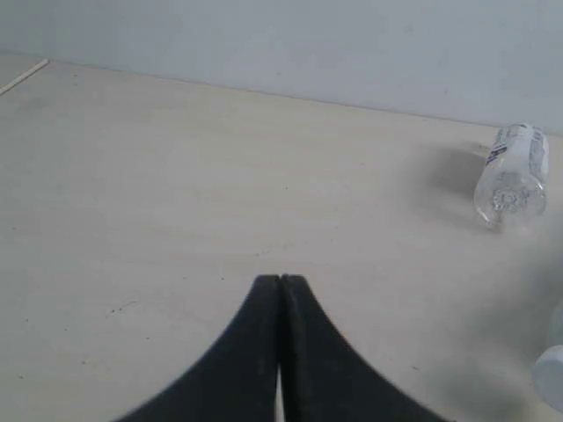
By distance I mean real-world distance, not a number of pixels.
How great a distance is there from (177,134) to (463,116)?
43.7cm

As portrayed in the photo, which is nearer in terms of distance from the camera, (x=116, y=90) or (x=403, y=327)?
(x=403, y=327)

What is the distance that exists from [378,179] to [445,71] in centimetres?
24.4

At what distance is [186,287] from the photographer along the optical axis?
343 millimetres

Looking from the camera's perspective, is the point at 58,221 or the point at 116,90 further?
the point at 116,90

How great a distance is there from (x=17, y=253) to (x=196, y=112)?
11.91 inches

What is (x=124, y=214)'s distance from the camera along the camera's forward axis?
15.99 inches

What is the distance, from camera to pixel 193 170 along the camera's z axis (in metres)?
0.478

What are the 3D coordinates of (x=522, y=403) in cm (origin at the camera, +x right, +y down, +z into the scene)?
(16.4, 14.3, 29.4)

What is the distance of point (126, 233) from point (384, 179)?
0.952 ft

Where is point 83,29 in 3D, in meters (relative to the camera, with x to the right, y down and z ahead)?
(-0.290, -0.239, 0.645)

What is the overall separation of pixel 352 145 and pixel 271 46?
0.649ft

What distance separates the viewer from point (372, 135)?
595 millimetres

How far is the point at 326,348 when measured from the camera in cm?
8.0

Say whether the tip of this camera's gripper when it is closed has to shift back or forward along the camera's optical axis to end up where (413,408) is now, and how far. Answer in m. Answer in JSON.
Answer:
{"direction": "back", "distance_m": 0.058}

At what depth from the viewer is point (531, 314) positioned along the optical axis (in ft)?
1.187

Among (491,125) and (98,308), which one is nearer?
(98,308)

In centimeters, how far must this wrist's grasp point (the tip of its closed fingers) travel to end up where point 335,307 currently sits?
23.6

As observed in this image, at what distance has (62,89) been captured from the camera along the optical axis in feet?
1.980

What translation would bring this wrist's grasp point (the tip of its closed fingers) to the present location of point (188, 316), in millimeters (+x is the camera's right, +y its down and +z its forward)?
(-69, 60, 202)

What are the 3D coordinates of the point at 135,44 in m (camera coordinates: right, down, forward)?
(-0.215, -0.219, 0.650)

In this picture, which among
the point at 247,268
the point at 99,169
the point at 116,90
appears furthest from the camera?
the point at 116,90

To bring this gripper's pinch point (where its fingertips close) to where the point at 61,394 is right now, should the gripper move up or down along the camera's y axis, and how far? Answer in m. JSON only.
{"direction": "down", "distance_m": 0.091}

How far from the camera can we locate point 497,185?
443mm

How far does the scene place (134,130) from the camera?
1.750 ft

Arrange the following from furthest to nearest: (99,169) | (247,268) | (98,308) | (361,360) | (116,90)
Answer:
1. (116,90)
2. (99,169)
3. (247,268)
4. (98,308)
5. (361,360)

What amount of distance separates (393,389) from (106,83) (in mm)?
654
